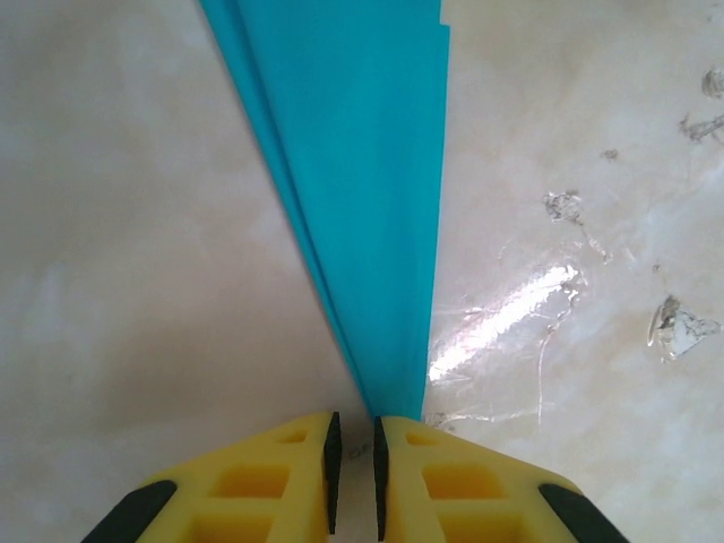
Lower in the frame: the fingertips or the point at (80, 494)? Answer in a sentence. The point at (80, 494) is lower in the frame.
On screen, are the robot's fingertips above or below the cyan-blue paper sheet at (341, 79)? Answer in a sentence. The robot's fingertips appear below the cyan-blue paper sheet at (341, 79) in the shot.
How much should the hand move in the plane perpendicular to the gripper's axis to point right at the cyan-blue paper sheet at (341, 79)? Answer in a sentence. Move 4 mm left and 68 mm up.
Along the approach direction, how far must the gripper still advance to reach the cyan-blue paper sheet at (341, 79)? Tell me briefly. 26 mm from the fingertips.
